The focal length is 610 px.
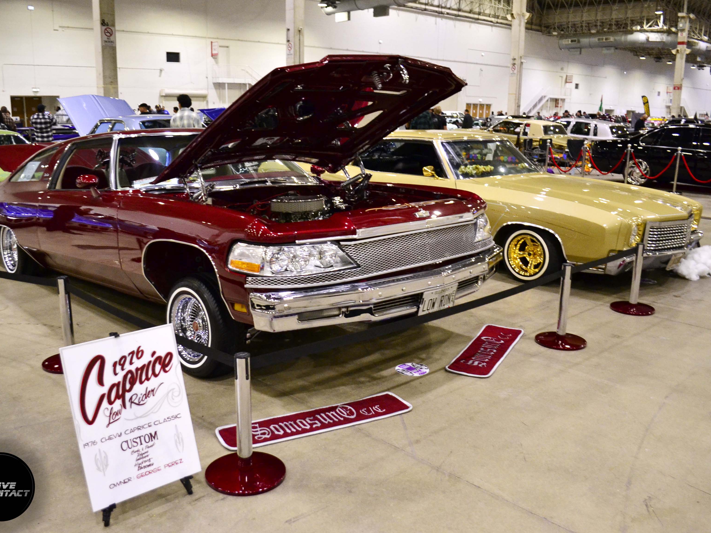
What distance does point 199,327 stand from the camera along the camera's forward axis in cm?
382

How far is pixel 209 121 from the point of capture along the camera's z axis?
38.8 ft

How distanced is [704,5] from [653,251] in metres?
43.2

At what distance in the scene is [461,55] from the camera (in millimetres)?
33820

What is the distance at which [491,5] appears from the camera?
34.8m

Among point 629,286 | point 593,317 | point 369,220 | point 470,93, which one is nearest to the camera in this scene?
point 369,220

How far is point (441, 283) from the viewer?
369 cm

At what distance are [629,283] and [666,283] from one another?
16.3 inches

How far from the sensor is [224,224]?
3370 millimetres

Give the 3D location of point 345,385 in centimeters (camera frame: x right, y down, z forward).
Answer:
(-6, 75, 384)

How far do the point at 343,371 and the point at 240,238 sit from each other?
4.16ft

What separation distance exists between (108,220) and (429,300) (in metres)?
2.28

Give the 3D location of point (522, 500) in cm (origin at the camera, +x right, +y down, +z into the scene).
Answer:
(73, 102, 268)

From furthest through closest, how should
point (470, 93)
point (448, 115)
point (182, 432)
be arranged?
1. point (470, 93)
2. point (448, 115)
3. point (182, 432)

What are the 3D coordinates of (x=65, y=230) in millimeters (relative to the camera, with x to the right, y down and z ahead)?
(-2230, -275, 4649)

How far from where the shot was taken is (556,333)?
15.5ft

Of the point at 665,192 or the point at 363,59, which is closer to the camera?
the point at 363,59

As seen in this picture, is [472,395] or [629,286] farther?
[629,286]

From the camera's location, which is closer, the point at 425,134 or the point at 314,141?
the point at 314,141

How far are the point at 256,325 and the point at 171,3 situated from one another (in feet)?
78.2

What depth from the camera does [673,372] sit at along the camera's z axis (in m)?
4.14

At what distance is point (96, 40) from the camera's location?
18.3m

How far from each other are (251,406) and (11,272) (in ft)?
14.4
